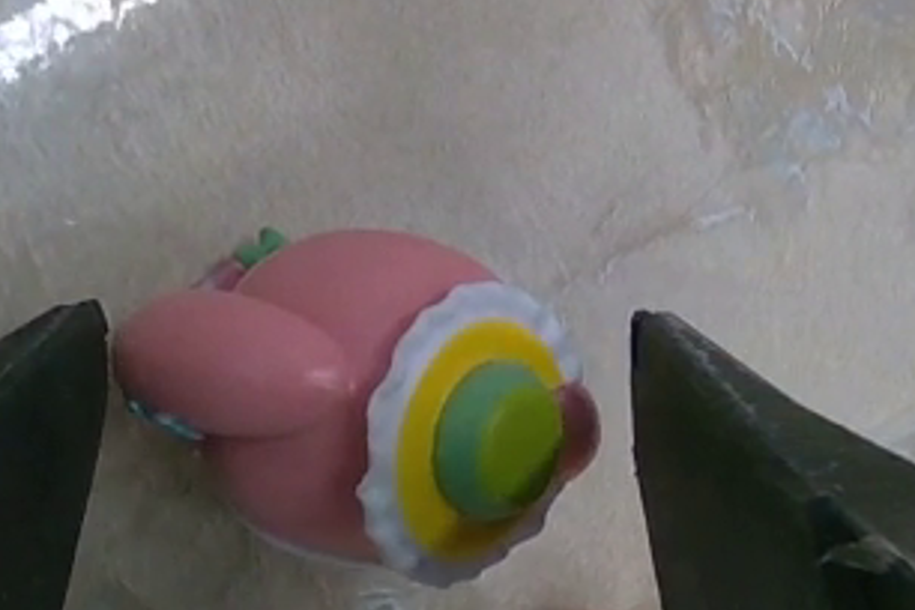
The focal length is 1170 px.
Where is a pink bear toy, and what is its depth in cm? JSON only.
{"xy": [387, 405], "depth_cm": 11.7}
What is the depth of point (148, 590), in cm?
16.1
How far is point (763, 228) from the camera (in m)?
0.218
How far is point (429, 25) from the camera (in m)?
0.189
